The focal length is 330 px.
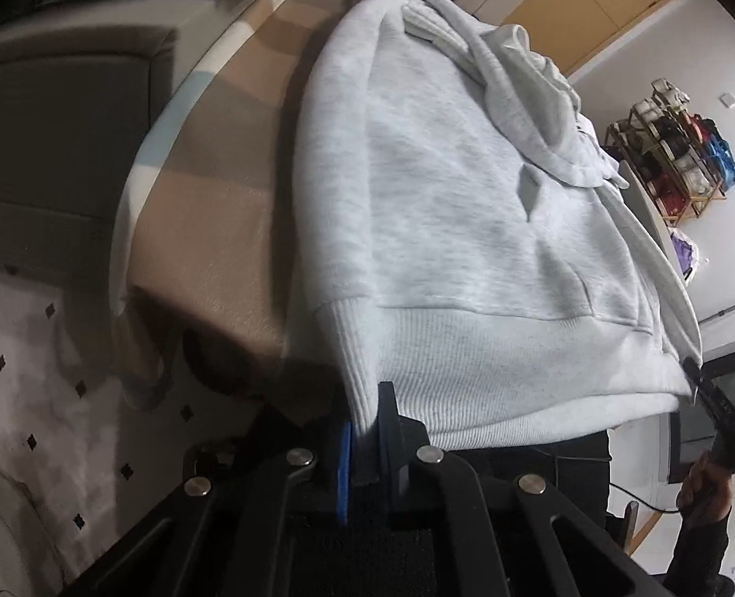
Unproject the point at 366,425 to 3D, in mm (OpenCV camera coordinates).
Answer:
(0, 39, 96)

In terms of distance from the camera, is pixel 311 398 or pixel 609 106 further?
pixel 609 106

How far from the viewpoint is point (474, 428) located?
135 millimetres

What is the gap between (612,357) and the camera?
174 mm

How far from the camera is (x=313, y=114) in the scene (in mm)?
126

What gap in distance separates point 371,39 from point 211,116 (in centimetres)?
14.5

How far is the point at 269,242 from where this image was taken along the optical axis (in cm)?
11.1

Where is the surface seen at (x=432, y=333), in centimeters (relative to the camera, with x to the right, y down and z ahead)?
(2.6, 1.4, 12.7)

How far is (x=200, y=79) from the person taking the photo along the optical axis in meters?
0.116

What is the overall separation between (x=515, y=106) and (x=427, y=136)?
143 mm

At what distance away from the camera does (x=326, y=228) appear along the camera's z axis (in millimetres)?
108

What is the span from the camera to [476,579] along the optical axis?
0.124ft

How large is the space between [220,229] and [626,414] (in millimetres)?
287

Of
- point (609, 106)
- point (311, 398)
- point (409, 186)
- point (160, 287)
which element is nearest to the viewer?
point (160, 287)

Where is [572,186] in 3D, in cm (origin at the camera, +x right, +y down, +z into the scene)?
(19.5, -10.9, 25.8)

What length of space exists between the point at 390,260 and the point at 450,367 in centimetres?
5.0

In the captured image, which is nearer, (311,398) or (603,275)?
(311,398)

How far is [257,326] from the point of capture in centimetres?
10.1

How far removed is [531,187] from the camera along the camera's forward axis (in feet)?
0.712

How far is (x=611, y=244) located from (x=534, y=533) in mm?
262

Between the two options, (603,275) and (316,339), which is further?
(603,275)

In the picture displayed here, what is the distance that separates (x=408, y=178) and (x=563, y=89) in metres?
0.305

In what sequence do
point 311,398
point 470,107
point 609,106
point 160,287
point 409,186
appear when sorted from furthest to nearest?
1. point 609,106
2. point 470,107
3. point 409,186
4. point 311,398
5. point 160,287
